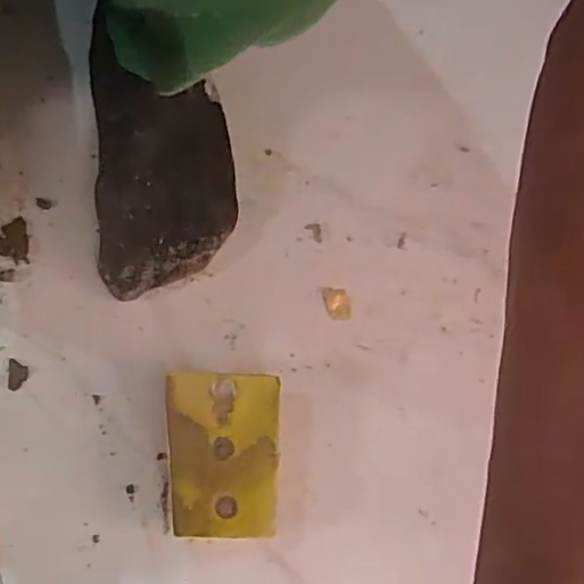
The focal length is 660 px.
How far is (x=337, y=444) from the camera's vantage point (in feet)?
1.50

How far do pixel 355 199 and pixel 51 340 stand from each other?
9.98 inches

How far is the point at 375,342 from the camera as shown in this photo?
1.605ft

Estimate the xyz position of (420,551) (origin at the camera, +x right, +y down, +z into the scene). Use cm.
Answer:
(8.4, 17.3, 44.2)

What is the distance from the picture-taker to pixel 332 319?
0.49 meters

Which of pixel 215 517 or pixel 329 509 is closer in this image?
pixel 215 517

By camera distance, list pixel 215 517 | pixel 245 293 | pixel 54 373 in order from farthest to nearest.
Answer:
pixel 245 293 > pixel 54 373 > pixel 215 517

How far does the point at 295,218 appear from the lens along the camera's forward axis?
0.51 meters

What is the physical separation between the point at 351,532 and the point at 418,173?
279 millimetres

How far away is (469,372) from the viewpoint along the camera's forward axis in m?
0.50

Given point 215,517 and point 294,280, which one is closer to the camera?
point 215,517

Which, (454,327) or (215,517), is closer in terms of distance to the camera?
(215,517)

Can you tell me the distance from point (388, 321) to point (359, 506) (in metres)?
0.14

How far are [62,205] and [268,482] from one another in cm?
25.8

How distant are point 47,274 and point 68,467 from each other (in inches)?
5.61

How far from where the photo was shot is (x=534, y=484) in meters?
0.21

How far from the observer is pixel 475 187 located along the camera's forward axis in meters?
0.55

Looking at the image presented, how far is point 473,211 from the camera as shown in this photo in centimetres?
54.4

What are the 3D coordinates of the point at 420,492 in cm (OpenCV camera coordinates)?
(8.5, 13.8, 45.8)

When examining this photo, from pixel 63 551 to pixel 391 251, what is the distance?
1.045ft

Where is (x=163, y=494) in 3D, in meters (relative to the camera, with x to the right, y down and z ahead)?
(-0.085, 0.135, 0.417)

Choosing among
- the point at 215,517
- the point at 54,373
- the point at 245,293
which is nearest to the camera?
the point at 215,517

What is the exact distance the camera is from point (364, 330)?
49.1cm
